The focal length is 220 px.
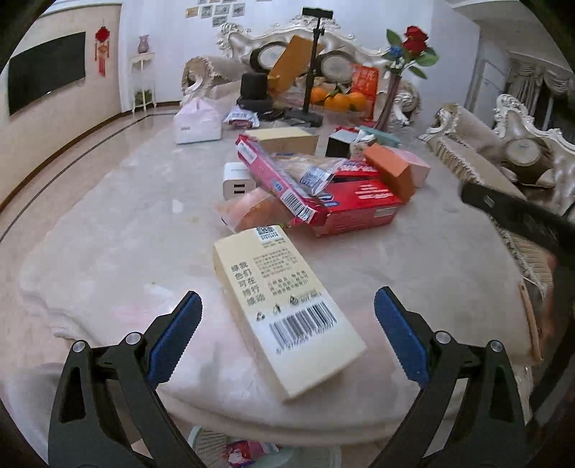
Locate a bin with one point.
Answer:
(252, 450)

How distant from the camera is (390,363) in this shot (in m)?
0.131

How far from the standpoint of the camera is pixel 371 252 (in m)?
0.214

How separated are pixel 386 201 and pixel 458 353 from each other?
0.190 m

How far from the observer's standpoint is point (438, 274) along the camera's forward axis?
0.658 feet

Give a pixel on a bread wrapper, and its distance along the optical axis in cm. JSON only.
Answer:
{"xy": [309, 169], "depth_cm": 21.7}

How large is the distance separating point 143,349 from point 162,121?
2.914 metres

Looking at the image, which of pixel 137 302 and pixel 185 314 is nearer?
pixel 185 314

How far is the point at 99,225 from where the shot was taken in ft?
0.627

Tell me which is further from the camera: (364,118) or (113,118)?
(113,118)

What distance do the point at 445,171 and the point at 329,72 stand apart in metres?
1.453

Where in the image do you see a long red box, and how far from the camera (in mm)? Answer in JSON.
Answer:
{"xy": [277, 180], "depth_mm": 204}

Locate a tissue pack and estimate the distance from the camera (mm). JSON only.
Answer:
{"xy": [196, 124], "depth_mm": 353}

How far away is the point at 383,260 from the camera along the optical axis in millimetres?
208

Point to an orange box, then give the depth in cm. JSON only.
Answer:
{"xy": [390, 171], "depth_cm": 24.7}

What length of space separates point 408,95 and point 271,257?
1539 millimetres

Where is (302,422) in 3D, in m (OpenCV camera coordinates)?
(0.009, 0.116, 0.100)

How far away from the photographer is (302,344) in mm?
93

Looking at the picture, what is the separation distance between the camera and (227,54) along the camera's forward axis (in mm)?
1491

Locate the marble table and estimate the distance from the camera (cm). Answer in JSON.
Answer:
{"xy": [108, 252], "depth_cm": 16.9}

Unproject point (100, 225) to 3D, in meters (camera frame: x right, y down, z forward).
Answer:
(-0.219, -0.010, 0.192)

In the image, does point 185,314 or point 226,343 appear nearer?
point 185,314

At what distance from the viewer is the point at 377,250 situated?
218 mm
